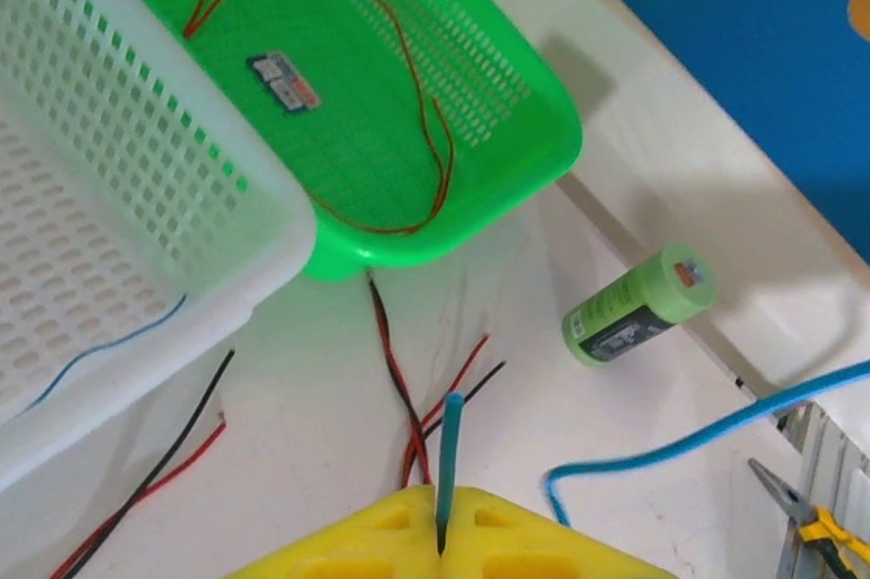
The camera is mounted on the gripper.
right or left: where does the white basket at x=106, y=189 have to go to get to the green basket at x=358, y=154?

right

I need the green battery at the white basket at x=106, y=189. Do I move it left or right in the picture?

left

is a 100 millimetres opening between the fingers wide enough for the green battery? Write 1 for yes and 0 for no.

1

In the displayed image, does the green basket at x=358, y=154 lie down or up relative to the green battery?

up

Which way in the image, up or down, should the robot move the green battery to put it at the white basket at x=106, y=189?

up

